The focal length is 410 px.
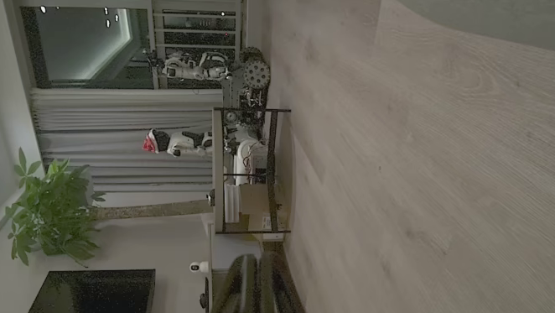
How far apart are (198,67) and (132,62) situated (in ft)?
3.384

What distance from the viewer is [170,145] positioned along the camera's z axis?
3.605 m

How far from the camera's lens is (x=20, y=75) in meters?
3.735

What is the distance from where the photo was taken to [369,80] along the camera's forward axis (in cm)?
131.9

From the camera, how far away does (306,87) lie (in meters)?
2.147

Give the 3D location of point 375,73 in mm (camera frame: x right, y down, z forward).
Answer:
(285, -238, 1278)

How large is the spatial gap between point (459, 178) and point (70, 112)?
3798 millimetres

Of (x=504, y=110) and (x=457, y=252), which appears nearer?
(x=504, y=110)

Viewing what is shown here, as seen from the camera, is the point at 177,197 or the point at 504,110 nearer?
the point at 504,110

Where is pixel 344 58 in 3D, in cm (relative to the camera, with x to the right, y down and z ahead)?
(23.9, -34.4, 155.3)

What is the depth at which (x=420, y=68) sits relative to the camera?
1005mm

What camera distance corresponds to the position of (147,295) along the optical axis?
98.66 inches

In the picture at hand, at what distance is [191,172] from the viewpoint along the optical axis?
153.23 inches

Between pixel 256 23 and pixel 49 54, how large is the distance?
1.991 metres

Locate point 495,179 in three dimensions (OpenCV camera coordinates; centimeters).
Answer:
(37.4, 4.3, 74.1)

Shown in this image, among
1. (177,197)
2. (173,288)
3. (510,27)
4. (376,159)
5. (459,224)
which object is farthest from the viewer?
(177,197)

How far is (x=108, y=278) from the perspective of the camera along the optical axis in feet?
8.689

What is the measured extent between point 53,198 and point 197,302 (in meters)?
1.441

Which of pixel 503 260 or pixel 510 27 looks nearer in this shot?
pixel 510 27

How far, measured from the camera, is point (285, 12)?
262.1 cm

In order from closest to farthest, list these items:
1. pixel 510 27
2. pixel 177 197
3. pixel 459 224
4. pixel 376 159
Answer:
pixel 510 27 < pixel 459 224 < pixel 376 159 < pixel 177 197

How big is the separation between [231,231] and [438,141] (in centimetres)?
174.2

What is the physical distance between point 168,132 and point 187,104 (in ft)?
1.108
